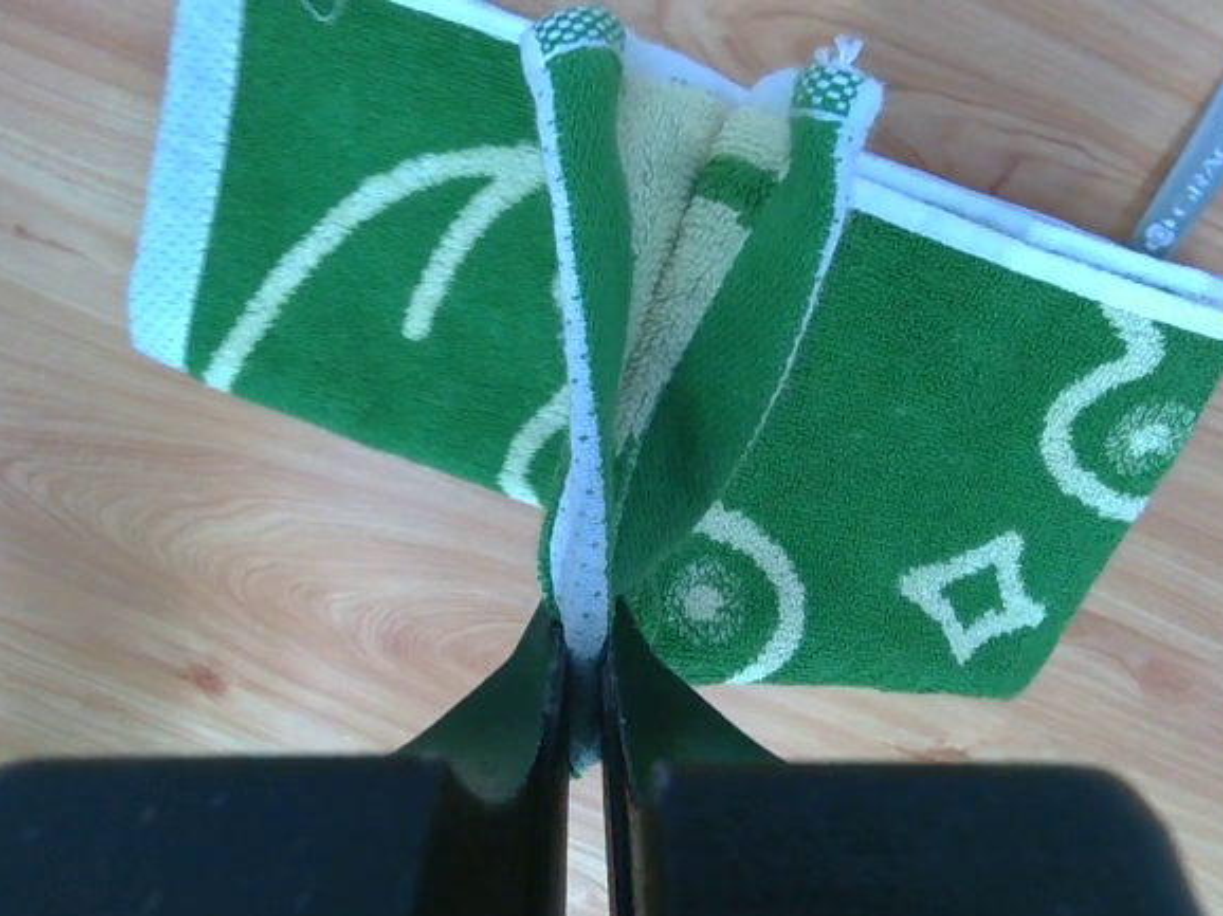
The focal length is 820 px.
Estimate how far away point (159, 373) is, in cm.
25.1
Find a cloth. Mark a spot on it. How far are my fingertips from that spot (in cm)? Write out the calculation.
Where the fingertips would meet: at (587, 616), depth ~ 14.9 cm
Cloth: at (830, 407), depth ~ 21.9 cm
Forward = object depth - fingertip depth = 21.9 - 14.9 = 7.0 cm
Right of the fingertips ~ 6.4 cm
Down from the fingertips ~ -4.6 cm
Straight-line distance = sqrt(forward**2 + right**2 + down**2) = sqrt(7.0**2 + 6.4**2 + (-4.6)**2) = 10.5 cm
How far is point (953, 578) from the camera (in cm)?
23.6
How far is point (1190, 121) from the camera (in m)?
0.199
